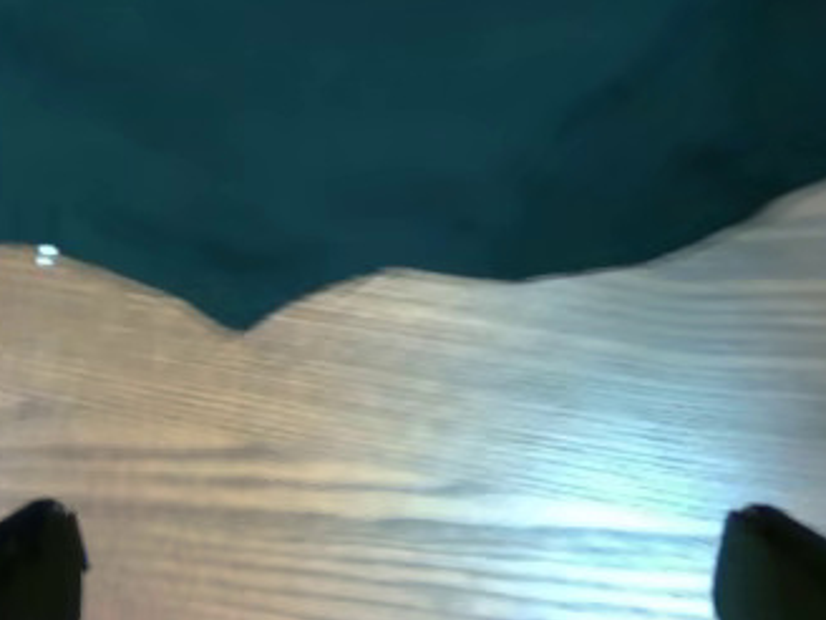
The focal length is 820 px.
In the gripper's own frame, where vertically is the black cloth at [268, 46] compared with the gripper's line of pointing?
Up by 24mm.
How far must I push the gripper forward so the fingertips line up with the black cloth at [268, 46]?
173mm.
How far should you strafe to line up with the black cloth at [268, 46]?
Left by 40mm.
